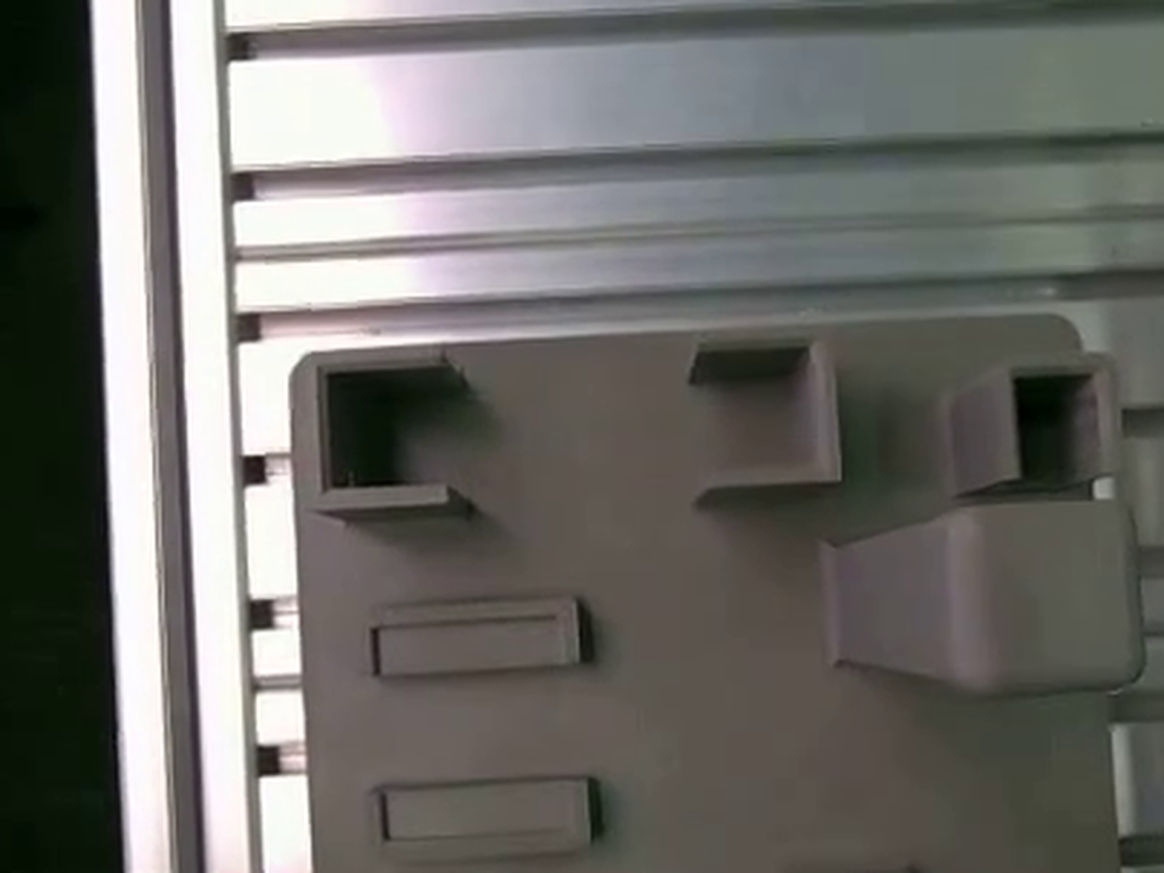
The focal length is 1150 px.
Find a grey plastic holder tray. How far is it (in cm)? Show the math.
Position in the image: (606, 675)
Edge pixels: (309, 743), (1103, 705)
Span in pixels = √((1103 − 309)² + (743 − 705)²) = 795 px
Physical span ≈ 21.6 cm
Distance = focal length × physical span ÷ span in pixels = 1150 × 21.6 ÷ 795 = 31.2 cm
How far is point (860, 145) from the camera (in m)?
0.320
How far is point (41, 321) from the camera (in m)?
1.133
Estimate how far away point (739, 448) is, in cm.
30.9
